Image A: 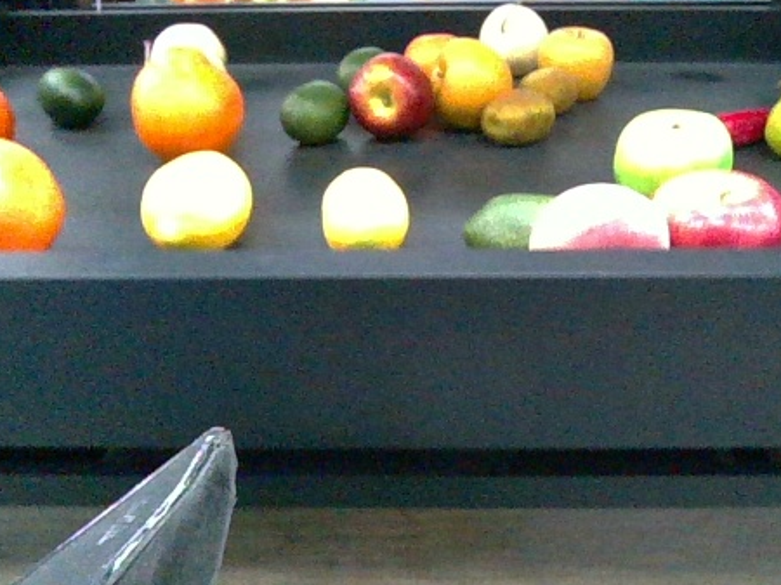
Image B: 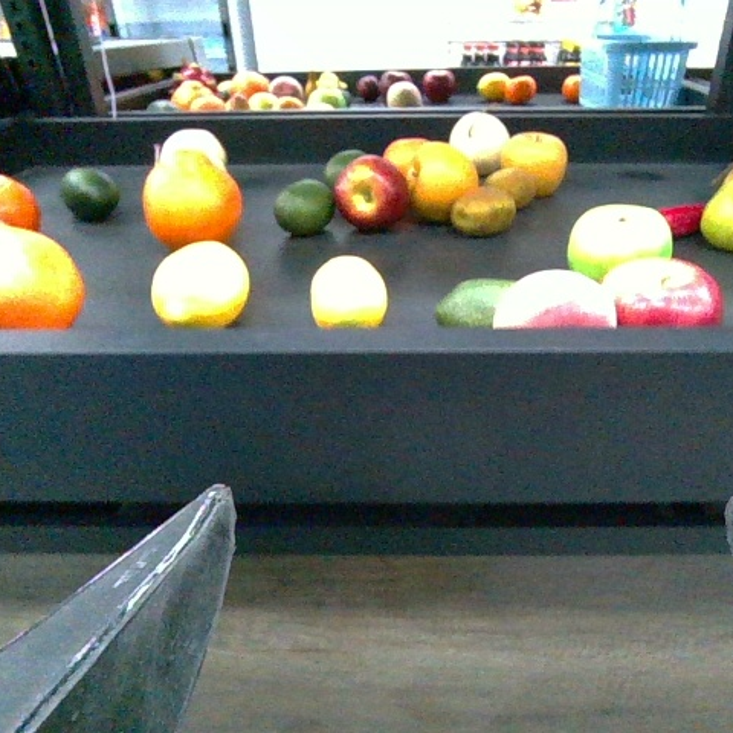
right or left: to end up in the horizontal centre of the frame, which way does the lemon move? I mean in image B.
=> right
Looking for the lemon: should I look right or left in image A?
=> left
